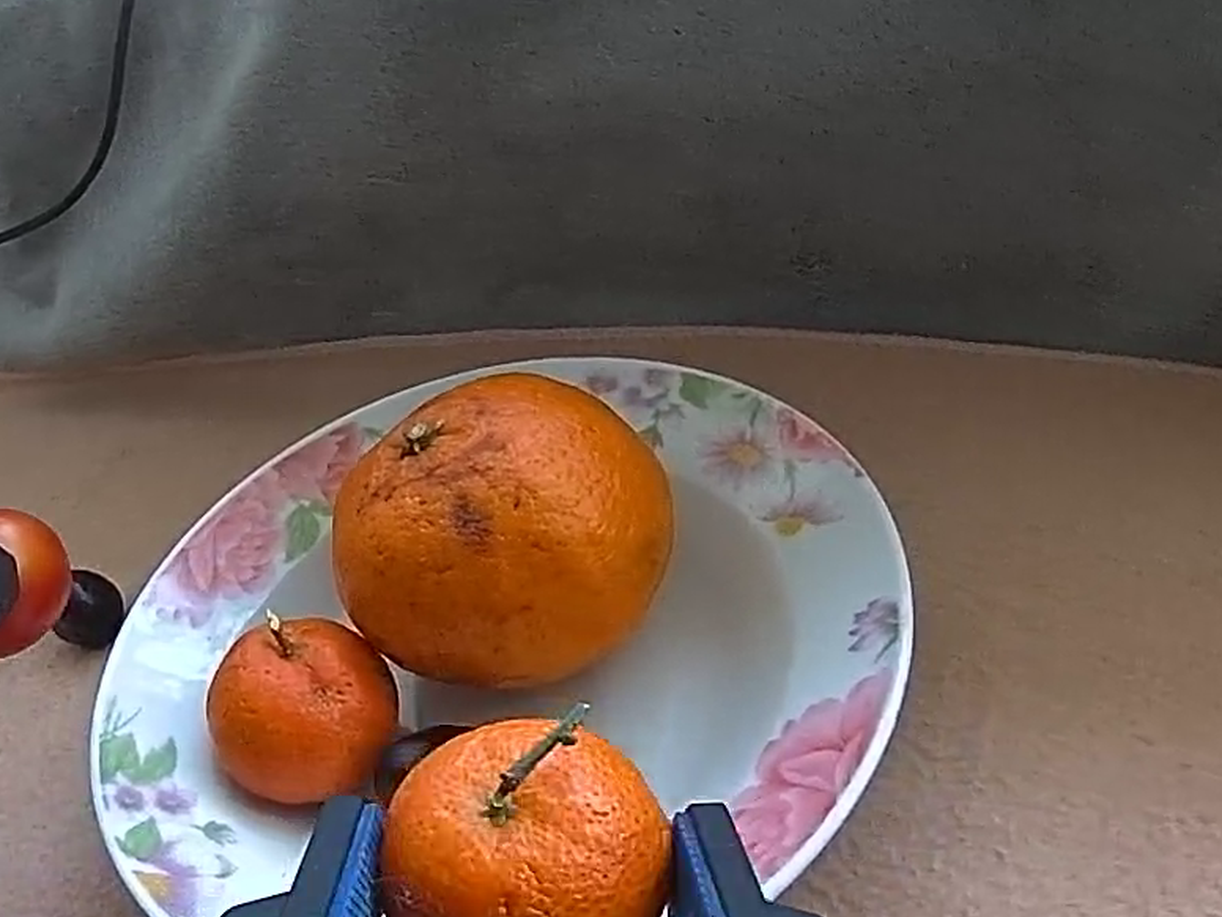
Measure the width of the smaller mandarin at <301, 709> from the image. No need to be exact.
4 cm.

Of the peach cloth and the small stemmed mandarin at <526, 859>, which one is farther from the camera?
The peach cloth.

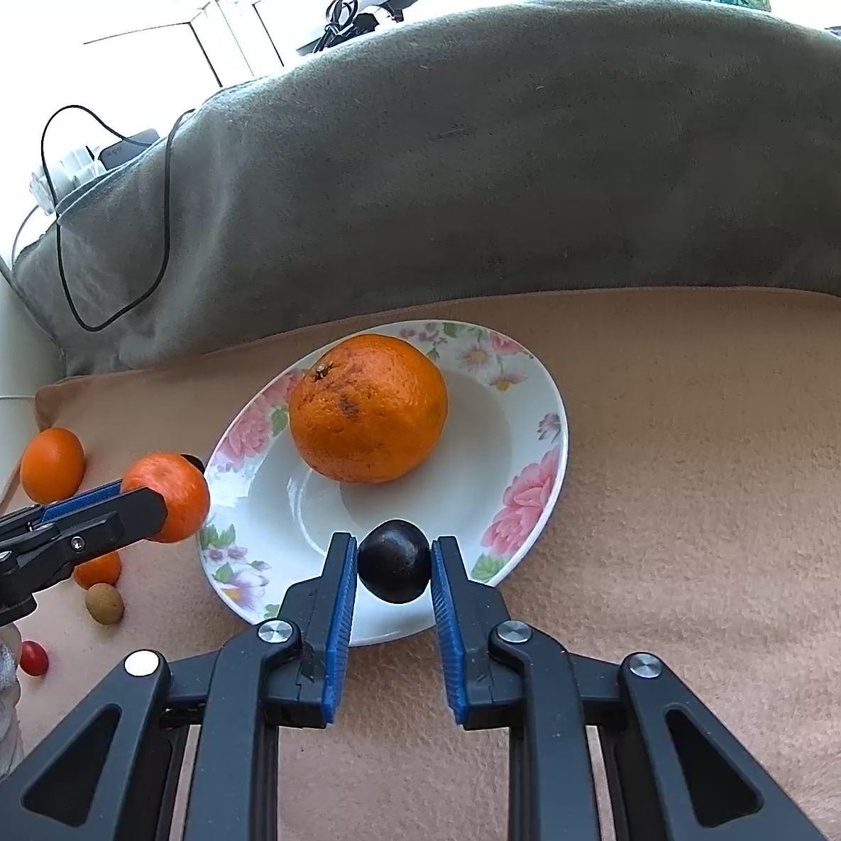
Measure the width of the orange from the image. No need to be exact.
7 cm.

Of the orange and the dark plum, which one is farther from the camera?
The orange.

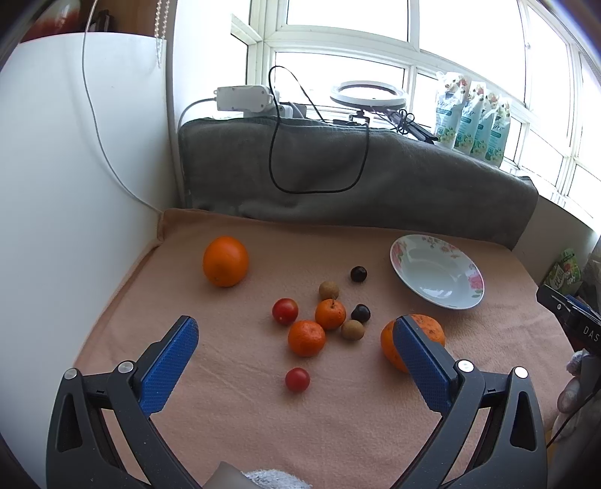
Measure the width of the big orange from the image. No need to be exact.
6 cm.

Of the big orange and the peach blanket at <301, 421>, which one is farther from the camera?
The big orange.

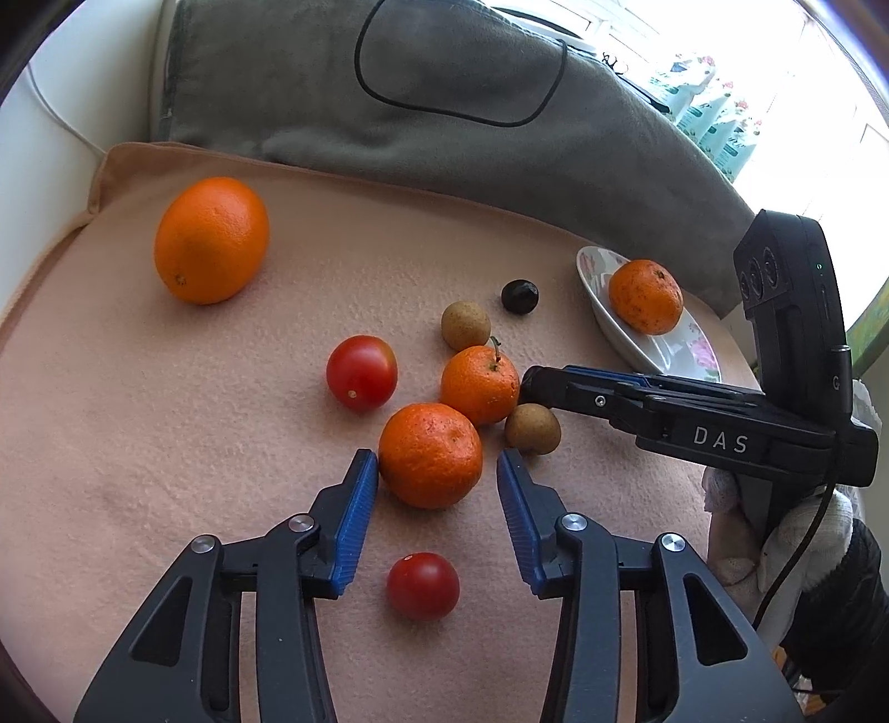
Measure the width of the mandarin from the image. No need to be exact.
4 cm.

